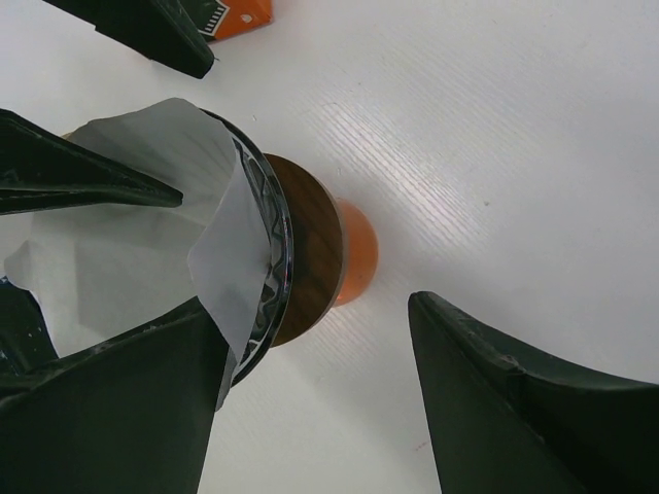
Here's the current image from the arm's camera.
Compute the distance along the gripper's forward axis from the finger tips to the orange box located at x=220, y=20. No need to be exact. 29 centimeters.
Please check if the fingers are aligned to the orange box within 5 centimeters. Nope.
